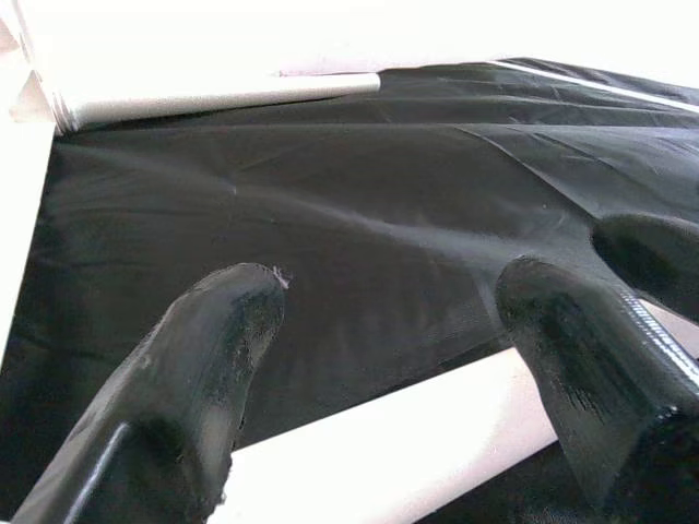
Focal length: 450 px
How far away from the viewer does pixel x=577, y=348 sit?
[A] 0.138 meters
[B] 0.553 meters
[C] 0.069 meters
[D] 0.276 meters
Answer:
[C] 0.069 meters
How far away from the viewer does pixel x=305, y=98 sit?
[A] 0.148 meters
[B] 0.543 meters
[C] 0.077 meters
[D] 0.284 meters
Answer:
[B] 0.543 meters
How far away from the viewer does pixel x=565, y=348 sit?
[A] 0.122 meters
[B] 0.072 meters
Answer:
[B] 0.072 meters
How far away from the viewer does pixel x=560, y=58 sit?
[A] 0.922 meters
[B] 0.487 meters
Answer:
[A] 0.922 meters
